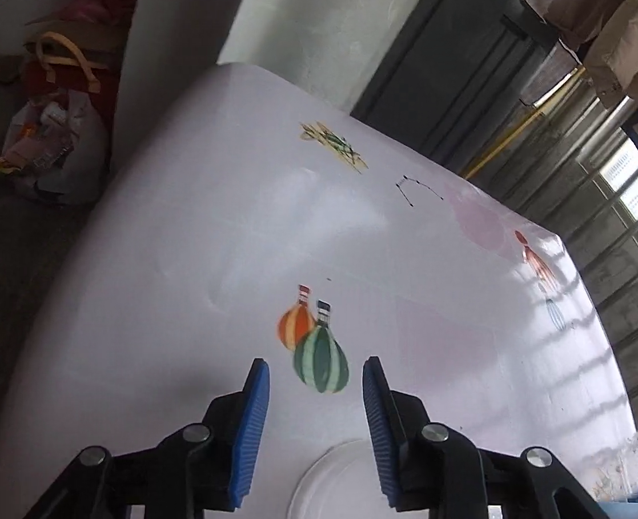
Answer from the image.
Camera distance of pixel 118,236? 6.3 inches
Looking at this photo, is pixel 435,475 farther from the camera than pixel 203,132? no
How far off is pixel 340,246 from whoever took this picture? 9.1 inches
